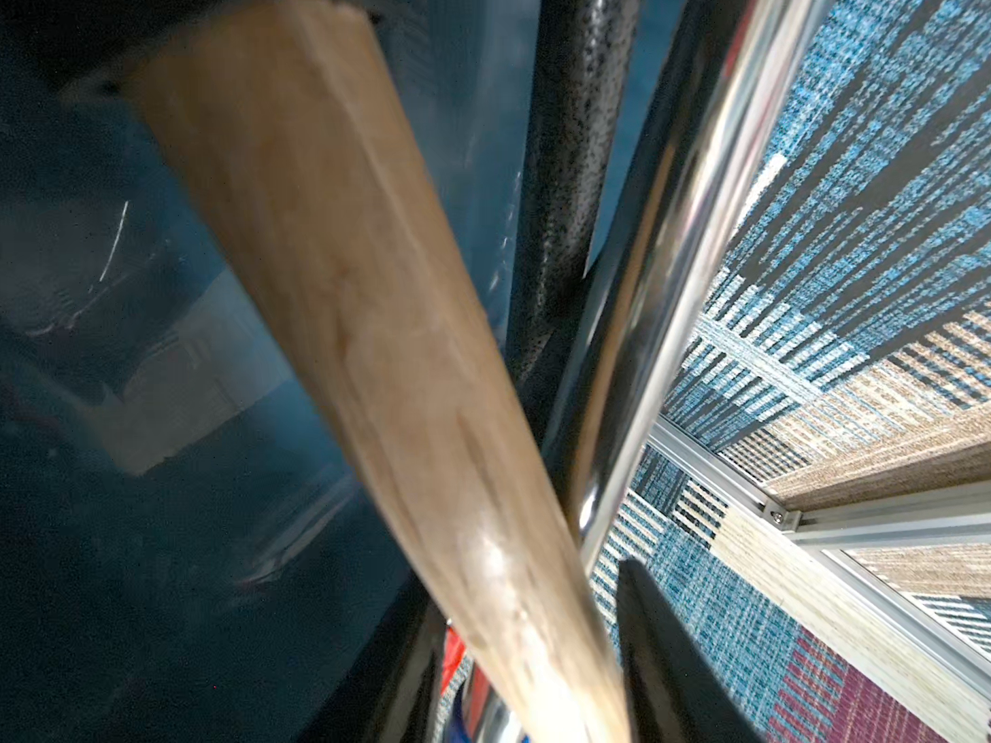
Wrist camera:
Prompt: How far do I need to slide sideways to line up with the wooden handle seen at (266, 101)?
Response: The arm's lateral step to align the jaws with the wooden handle seen at (266, 101) is 2.8 centimeters to the left.

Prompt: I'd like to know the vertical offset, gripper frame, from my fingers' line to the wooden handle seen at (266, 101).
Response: Aligning the fingers with the wooden handle seen at (266, 101), as seen in the wrist camera, takes a vertical move of 8.6 centimeters up.

